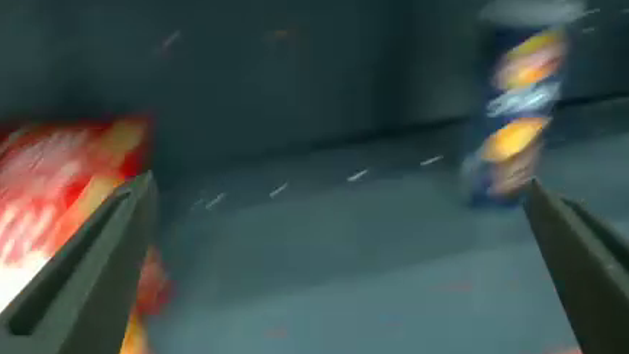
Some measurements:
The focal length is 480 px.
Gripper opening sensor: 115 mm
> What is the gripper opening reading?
The gripper opening reads 115 mm.
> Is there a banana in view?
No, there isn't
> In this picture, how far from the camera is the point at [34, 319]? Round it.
approx. 3 in
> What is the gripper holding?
The gripper doesn't appear to be holding anything between its fingers.
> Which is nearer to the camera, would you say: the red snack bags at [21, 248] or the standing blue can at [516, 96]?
the red snack bags
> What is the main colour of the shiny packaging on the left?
Mostly red
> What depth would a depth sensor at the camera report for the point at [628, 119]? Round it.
approx. 26 in
